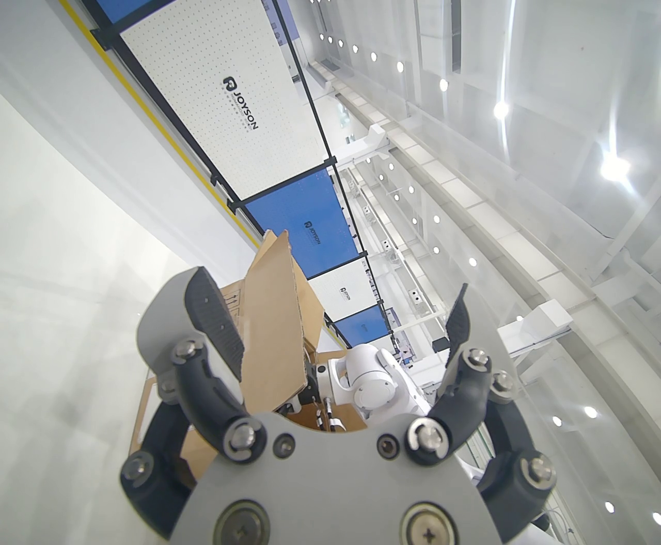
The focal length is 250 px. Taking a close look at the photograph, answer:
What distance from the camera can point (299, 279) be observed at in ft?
1.88

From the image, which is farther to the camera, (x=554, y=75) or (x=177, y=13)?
(x=554, y=75)

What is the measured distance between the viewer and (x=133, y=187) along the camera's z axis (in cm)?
133.6

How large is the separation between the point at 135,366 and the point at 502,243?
21.804 feet

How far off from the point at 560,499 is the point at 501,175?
312.42 inches

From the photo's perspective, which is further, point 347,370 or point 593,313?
point 593,313

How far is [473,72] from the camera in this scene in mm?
5078

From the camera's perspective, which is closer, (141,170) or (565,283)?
(141,170)

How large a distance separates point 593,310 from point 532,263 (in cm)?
154.1

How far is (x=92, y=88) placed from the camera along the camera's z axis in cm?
124.3

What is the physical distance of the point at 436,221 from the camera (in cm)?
738.0

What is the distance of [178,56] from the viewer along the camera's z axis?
159.9 cm

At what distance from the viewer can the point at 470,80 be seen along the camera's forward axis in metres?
5.23

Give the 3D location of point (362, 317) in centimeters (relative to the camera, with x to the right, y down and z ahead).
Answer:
(45.2, 77.2, 430.8)

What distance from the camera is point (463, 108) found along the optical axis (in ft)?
18.88

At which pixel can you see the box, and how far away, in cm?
(273,330), 28.4 cm

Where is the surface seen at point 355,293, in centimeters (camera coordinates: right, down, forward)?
(29.0, 32.6, 383.0)

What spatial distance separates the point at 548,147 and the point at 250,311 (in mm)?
6440
